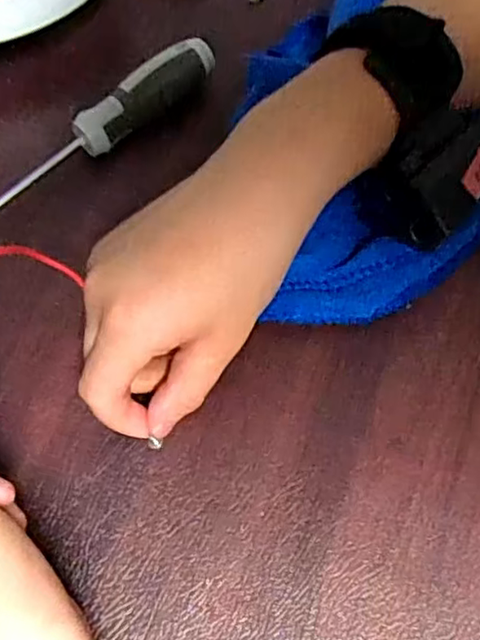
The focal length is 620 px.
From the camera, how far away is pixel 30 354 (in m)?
0.289

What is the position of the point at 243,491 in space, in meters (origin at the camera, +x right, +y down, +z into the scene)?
(0.001, 0.076, 0.269)

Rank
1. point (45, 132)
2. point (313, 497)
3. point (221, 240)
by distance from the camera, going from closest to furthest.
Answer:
1. point (221, 240)
2. point (313, 497)
3. point (45, 132)

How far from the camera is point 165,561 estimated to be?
9.97 inches

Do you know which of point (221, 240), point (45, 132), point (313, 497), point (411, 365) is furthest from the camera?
point (45, 132)

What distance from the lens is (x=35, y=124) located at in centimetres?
36.9

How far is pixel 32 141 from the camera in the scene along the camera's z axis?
36.3cm

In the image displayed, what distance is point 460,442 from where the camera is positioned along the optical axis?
0.282 m

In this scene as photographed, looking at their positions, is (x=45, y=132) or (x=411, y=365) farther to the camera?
(x=45, y=132)

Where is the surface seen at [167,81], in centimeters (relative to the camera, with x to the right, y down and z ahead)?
(-4.0, -13.0, 34.5)

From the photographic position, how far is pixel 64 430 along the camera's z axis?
277mm

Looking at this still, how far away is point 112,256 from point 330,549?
0.152m

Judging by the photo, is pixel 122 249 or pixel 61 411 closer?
pixel 122 249

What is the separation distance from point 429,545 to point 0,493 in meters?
0.177

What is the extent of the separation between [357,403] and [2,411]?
0.166 m

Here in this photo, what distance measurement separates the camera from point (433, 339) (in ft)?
0.997

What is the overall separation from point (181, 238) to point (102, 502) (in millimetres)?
121

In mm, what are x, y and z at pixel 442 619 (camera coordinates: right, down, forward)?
(82, 122, 250)

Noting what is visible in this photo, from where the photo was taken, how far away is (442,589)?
25.5cm

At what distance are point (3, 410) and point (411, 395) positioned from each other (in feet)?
0.626

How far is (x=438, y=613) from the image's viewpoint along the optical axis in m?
0.251

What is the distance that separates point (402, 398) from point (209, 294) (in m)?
0.115
